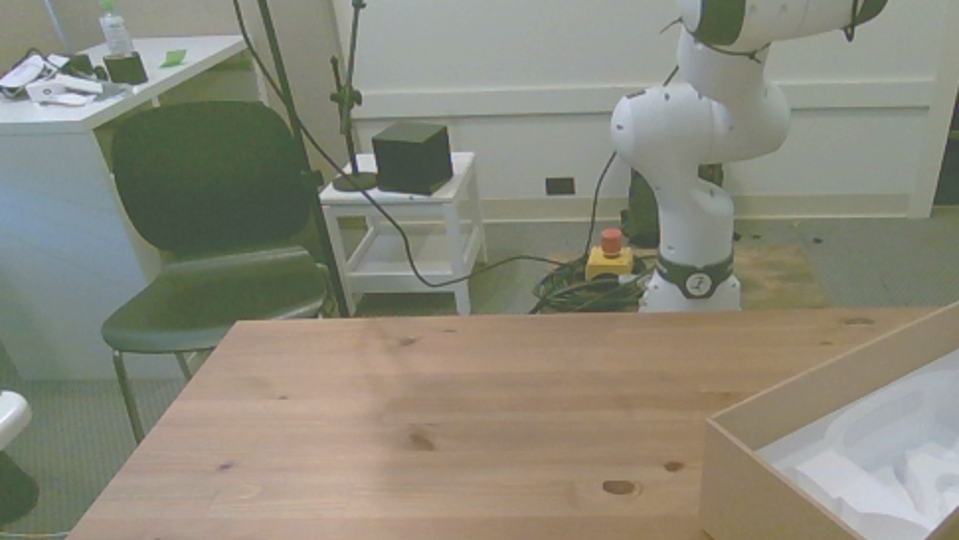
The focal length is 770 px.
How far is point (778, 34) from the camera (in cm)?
76.5
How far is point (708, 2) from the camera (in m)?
0.726
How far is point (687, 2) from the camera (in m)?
0.749
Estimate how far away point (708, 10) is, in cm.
73.1
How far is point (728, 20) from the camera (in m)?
0.735
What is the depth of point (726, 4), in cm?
72.3
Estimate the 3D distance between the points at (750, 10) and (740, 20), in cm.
1.2
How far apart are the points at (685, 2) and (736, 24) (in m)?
0.055
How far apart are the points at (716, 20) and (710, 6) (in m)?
0.014
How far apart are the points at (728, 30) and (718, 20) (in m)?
0.017
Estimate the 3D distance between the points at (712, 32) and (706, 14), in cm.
2.0
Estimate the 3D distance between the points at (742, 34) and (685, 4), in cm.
6.3
